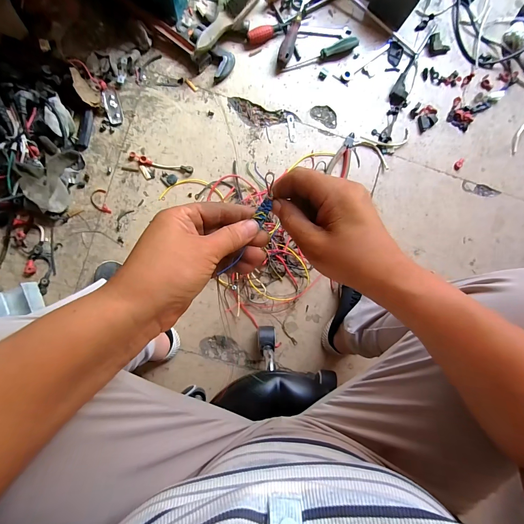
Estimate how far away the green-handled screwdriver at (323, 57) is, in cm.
68.6
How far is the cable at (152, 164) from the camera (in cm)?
65.5
